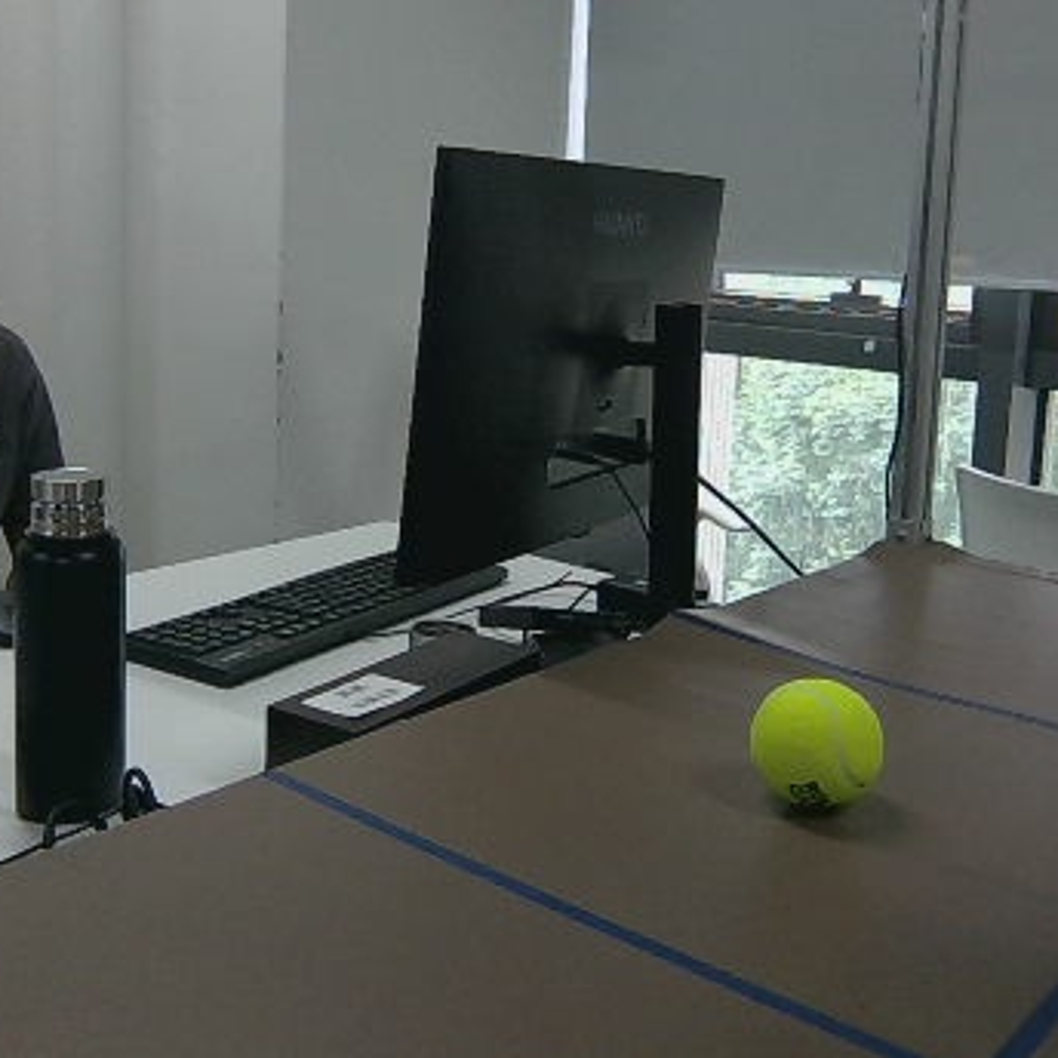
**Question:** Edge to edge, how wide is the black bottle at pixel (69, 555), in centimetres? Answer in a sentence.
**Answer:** A gripper closing on the black bottle at pixel (69, 555) needs an opening of about 6.5 cm.

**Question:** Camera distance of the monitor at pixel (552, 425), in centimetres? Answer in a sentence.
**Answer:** The monitor at pixel (552, 425) appears at a camera distance of 115.9 cm.

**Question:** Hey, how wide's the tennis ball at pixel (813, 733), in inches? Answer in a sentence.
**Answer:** The estimated width of the tennis ball at pixel (813, 733) is 2.6 in.

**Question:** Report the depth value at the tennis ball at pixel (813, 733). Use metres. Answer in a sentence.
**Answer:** From where the picture was taken, the tennis ball at pixel (813, 733) is about 0.736 m away.

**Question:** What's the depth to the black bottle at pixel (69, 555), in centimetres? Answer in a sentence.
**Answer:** Along the camera's viewing axis, the black bottle at pixel (69, 555) is 91.1 cm out.

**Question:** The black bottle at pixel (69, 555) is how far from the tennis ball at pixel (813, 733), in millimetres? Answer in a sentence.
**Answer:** The distance of the tennis ball at pixel (813, 733) from the black bottle at pixel (69, 555) is about 475 mm.

